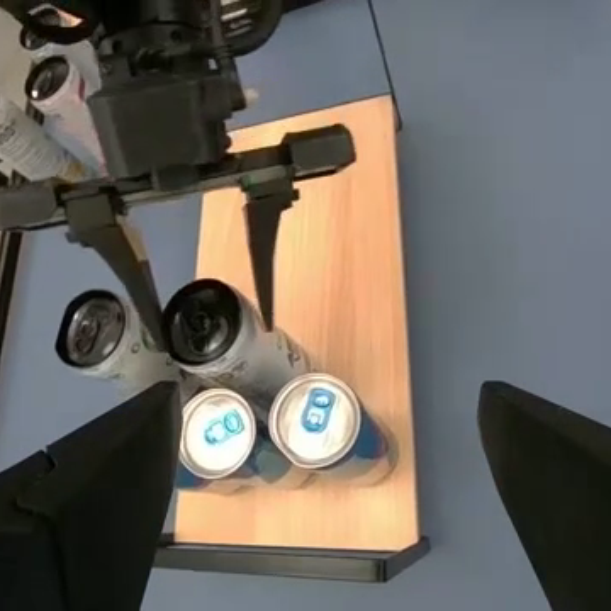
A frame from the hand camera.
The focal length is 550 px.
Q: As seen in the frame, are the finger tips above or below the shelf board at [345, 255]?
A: below
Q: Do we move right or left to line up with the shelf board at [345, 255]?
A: right
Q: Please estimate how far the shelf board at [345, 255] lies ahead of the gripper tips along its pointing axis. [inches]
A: 14.0 in
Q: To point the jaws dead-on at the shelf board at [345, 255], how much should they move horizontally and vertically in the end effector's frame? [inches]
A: right by 1.7 in, down by 2.3 in
